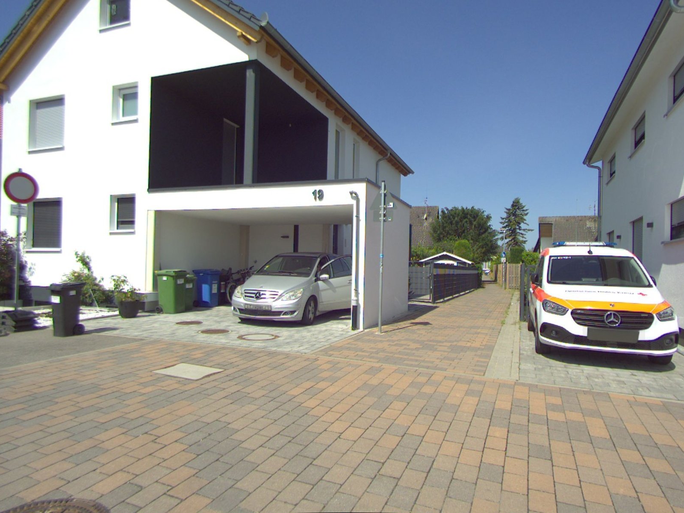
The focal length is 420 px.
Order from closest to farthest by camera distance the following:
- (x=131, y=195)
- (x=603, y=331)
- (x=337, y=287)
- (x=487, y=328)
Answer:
(x=603, y=331), (x=487, y=328), (x=337, y=287), (x=131, y=195)

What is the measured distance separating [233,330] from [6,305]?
6.62 m

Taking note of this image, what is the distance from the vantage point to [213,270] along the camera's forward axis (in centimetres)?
1225

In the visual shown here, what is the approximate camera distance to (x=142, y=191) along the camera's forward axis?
36.0ft

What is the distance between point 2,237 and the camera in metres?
12.2

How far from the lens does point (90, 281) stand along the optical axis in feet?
36.4

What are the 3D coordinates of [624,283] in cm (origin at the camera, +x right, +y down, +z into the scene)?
(419, 38, 616)

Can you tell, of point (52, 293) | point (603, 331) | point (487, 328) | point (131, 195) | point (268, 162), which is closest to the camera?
point (603, 331)

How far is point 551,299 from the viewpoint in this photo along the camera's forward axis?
614 cm

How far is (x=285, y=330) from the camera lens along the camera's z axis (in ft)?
27.1

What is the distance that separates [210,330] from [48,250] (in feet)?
24.7

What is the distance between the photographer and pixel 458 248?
3327cm

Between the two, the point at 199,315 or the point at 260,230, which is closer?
the point at 199,315

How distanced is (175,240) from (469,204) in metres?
36.0

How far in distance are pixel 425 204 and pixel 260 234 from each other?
45585 millimetres

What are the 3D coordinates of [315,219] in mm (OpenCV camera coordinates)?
(-831, -1117, 13312)

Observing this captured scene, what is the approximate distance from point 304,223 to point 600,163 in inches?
470

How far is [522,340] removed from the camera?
7532mm

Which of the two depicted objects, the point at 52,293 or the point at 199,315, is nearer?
the point at 52,293

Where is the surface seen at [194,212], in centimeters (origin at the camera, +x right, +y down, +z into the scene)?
(-417, -120, 1196)

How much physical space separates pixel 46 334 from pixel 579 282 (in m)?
8.96

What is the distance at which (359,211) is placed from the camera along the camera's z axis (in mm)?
8827
